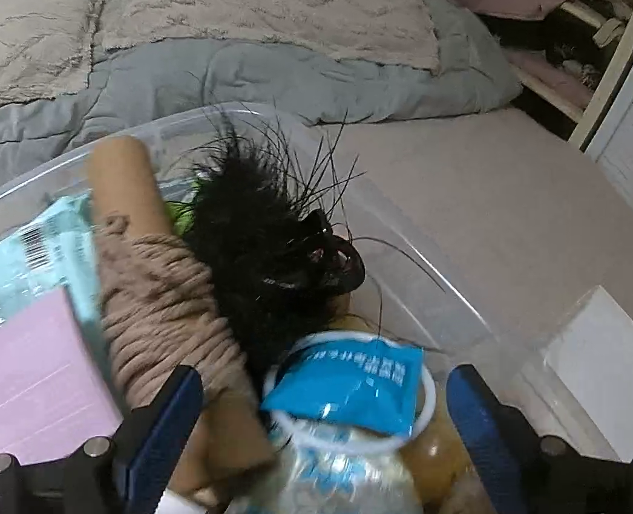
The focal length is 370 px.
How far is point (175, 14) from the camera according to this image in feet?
1.694

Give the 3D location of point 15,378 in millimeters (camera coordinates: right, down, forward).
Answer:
(-130, 50, 114)

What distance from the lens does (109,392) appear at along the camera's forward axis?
12.1cm

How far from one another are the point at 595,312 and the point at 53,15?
993 millimetres

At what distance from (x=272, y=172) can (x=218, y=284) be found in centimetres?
7.3

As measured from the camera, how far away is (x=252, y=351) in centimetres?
15.6

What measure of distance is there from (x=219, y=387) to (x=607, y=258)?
68.9 centimetres

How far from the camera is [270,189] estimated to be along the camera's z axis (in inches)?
7.66

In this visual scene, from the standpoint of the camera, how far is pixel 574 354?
1.289ft

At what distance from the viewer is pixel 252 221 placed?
184 mm

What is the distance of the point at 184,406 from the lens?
9.5cm

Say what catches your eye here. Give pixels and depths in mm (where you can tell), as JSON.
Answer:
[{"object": "small blue foil sachet", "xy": [356, 384]}, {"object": "pink box", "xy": [29, 378], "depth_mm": 115}, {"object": "barcode", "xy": [29, 251], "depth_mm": 154}, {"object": "clear plastic storage bin", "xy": [422, 251]}]

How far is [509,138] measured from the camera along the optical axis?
72.7 centimetres

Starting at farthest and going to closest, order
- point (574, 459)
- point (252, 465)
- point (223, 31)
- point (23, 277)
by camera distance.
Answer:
point (223, 31), point (23, 277), point (252, 465), point (574, 459)

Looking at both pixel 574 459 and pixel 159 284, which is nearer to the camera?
pixel 574 459

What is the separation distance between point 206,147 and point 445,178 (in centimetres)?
48.0

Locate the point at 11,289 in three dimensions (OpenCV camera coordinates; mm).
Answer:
(-155, 14, 142)

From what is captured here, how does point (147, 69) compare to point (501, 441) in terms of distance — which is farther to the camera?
point (147, 69)
